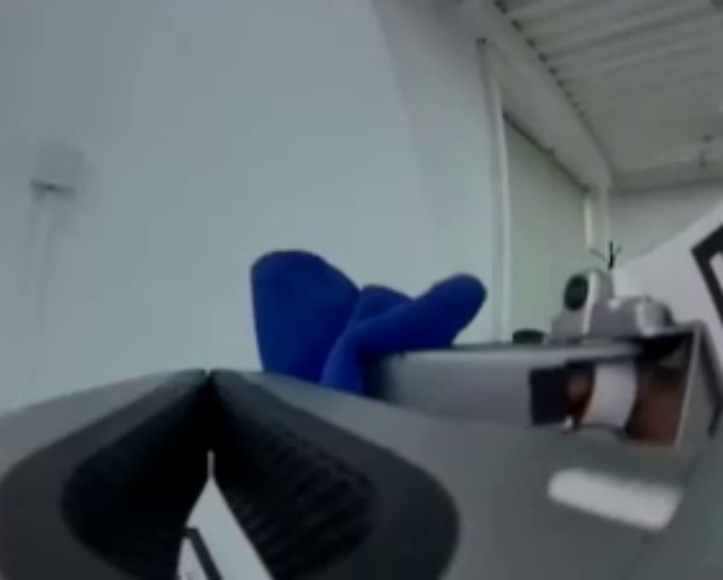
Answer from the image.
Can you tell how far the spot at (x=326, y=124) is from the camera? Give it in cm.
104.8 centimetres
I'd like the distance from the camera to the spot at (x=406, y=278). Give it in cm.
139.0 centimetres
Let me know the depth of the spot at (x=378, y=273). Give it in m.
1.262 metres
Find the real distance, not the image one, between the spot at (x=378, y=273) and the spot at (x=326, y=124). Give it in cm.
48.2 centimetres
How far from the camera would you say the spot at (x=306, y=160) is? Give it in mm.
991 millimetres
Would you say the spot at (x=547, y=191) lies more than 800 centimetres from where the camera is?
no
